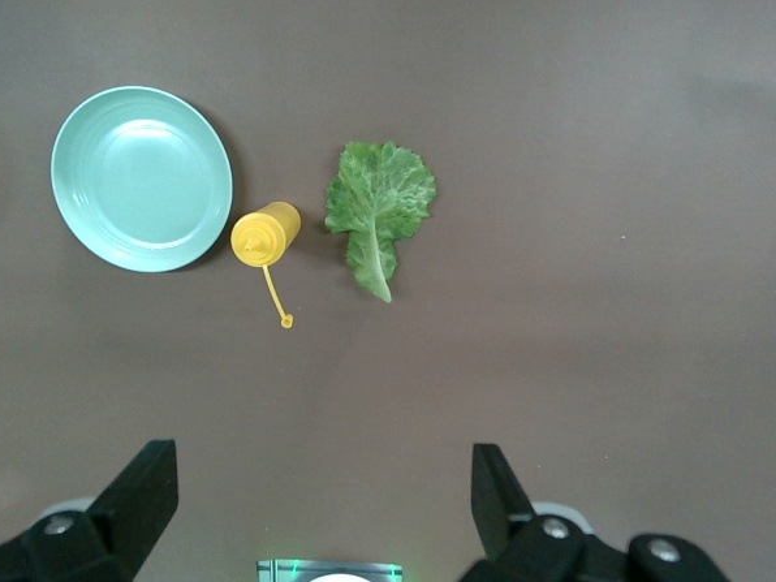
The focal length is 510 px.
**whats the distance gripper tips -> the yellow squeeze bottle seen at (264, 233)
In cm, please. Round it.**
29 cm

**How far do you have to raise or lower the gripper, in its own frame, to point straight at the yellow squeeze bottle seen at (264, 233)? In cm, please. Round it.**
6 cm up

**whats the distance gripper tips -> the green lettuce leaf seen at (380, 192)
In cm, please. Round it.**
41 cm

